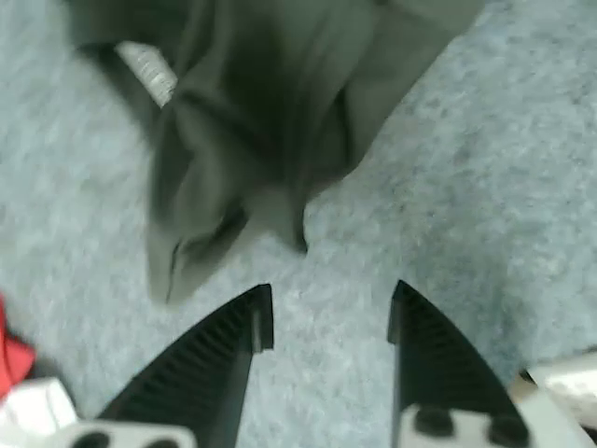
- camera range to the surface at (528,203): 20 cm.
- the surface at (273,22) distance from viewpoint: 18 cm.
- camera-to-surface at (265,79) distance: 18 cm.
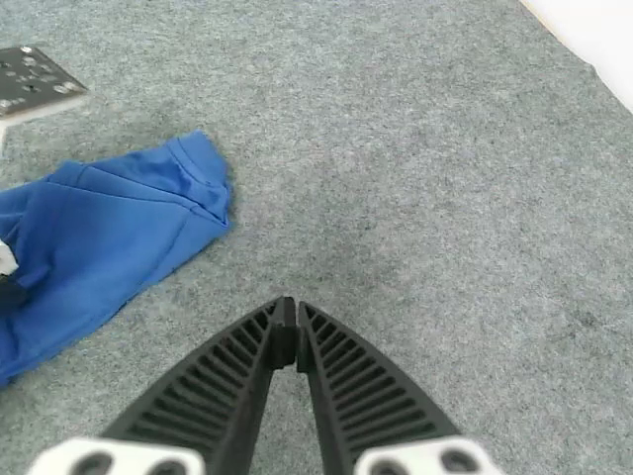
- camera range to the surface at (400,225): 34 cm.
- the surface at (509,314) distance from viewpoint: 32 cm.
- camera-to-surface at (15,222) distance: 29 cm.
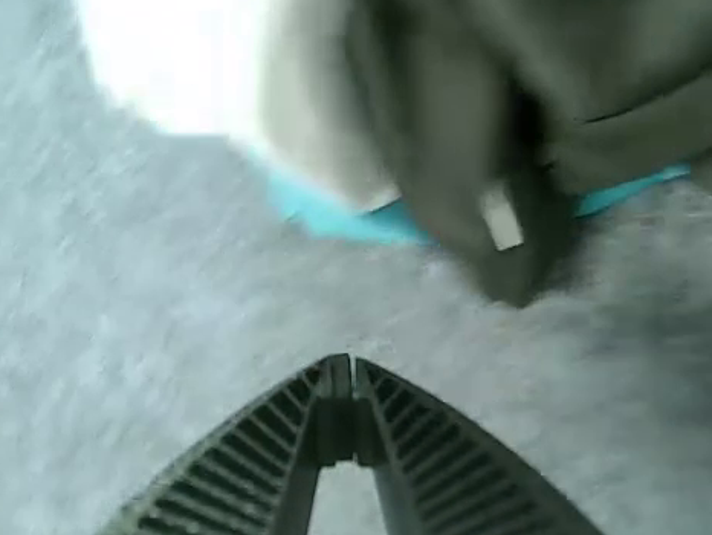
- camera range to the surface at (359,66): 15 cm.
- the surface at (26,168) distance from viewpoint: 31 cm.
- camera-to-surface at (689,480) distance: 20 cm.
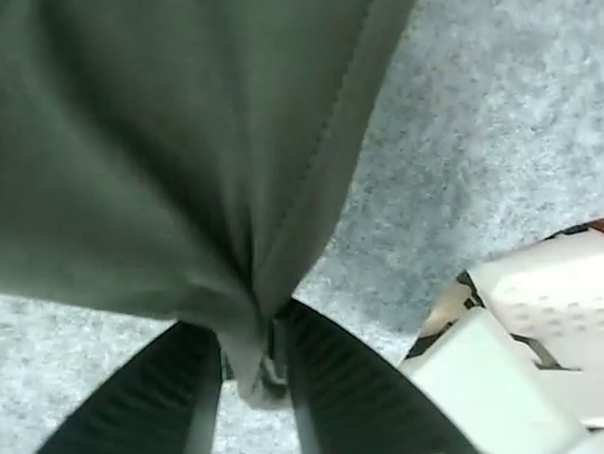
- camera range to the surface at (209,29): 12 cm.
- the surface at (33,444) distance from viewpoint: 19 cm.
- camera-to-surface at (89,287) distance: 14 cm.
